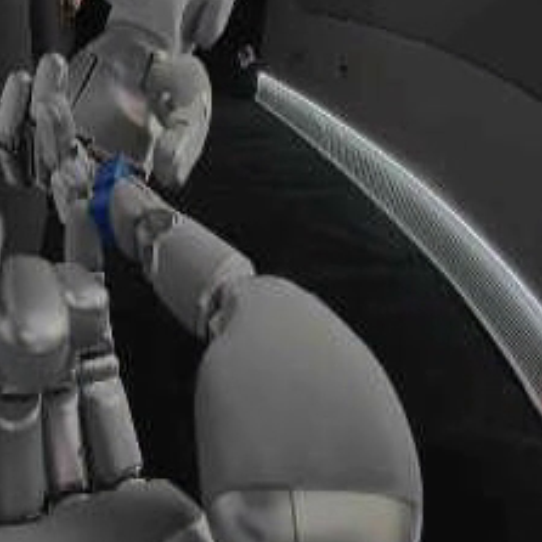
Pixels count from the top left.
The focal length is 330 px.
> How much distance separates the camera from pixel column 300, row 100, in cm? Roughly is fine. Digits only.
252
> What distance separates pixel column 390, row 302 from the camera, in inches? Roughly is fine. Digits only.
54
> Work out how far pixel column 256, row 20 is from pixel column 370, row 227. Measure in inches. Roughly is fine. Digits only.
74
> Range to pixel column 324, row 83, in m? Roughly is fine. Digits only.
2.25
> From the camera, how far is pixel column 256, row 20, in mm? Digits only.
2639
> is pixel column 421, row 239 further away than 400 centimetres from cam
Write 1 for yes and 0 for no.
0
